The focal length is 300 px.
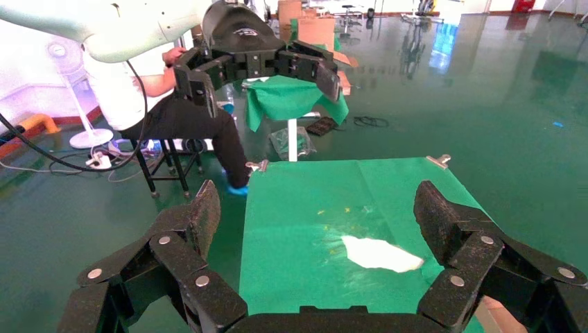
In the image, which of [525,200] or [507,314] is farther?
[525,200]

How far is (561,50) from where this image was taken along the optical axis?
3.77m

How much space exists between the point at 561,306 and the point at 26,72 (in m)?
2.83

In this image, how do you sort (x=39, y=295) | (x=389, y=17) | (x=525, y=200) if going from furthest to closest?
(x=389, y=17) → (x=525, y=200) → (x=39, y=295)

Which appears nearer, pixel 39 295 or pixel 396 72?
pixel 39 295

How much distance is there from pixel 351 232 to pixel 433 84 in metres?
2.93

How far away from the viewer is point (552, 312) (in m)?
0.08

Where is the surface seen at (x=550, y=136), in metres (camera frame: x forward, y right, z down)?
(2.243, 1.910, -0.252)

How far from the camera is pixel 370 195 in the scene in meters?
0.80

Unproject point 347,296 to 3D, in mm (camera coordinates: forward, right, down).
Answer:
(556, 95, 234)

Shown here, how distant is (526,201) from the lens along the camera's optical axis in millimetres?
1665

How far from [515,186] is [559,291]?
6.896ft

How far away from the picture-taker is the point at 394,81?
3.21 m

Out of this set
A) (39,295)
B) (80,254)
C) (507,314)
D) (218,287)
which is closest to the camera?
(218,287)

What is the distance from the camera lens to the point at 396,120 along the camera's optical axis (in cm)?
249.0

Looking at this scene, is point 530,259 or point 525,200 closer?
point 530,259

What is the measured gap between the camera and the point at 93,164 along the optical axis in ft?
6.77

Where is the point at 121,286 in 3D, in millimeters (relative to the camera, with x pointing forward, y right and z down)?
(86, -50, 34)

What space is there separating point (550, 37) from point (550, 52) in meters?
0.57

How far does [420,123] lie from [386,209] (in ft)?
6.27

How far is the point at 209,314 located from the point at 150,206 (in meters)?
1.91

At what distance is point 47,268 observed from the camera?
141.5cm

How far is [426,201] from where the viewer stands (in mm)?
134
